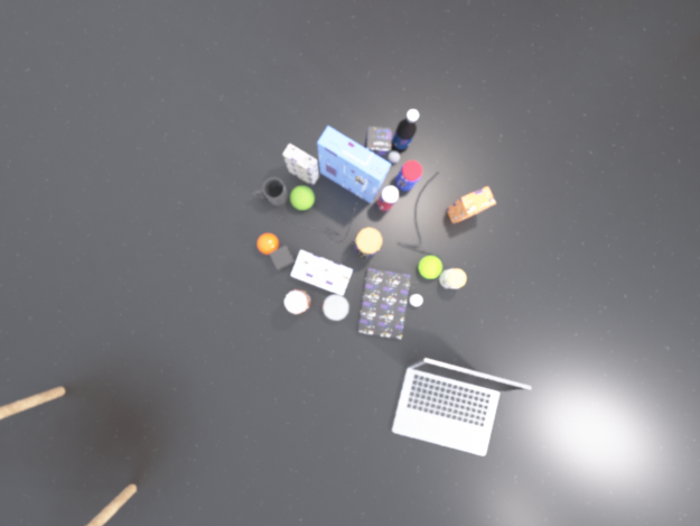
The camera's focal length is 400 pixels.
From the viewpoint of this shot, is point (383,331) under 320cm away? (Y/N) Y
Along the viewing direction, how far away is point (645,9)? (Unit: centimeters) roughly 145cm
What depth would a depth sensor at the camera report for the jar @ (297,302)? (Unit: centimeters) roughly 120cm
Guess how far the book @ (384,303) is from the lens. (Unit: centimeters) roughly 131cm
